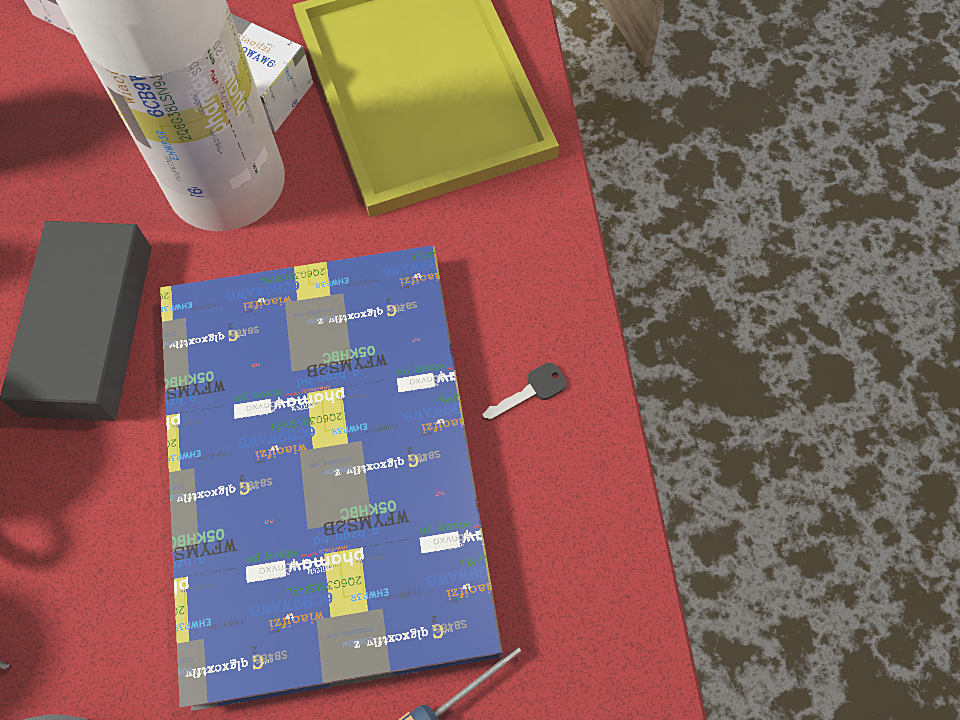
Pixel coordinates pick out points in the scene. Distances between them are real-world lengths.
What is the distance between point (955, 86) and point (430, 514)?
153.2cm

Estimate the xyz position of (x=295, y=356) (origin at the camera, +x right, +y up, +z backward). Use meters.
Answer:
(-0.105, 0.002, -0.589)

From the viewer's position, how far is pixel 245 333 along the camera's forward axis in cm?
59.6

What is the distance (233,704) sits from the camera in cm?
53.6

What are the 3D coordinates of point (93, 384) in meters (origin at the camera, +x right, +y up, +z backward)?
(-0.214, -0.014, -0.575)

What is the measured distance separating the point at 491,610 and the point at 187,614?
156 mm

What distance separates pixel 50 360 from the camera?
1.908 feet

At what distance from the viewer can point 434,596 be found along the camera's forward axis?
0.534 metres

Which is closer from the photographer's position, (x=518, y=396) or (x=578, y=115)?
(x=518, y=396)

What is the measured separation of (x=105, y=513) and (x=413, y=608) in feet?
0.608

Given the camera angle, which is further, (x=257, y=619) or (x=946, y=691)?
(x=946, y=691)

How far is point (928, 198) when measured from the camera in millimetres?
1645

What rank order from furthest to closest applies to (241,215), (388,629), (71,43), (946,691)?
1. (946,691)
2. (71,43)
3. (241,215)
4. (388,629)

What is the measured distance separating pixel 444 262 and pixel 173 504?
0.699ft

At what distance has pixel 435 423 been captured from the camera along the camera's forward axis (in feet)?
1.875

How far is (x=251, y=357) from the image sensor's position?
0.590 metres

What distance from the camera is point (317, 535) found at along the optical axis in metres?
0.548
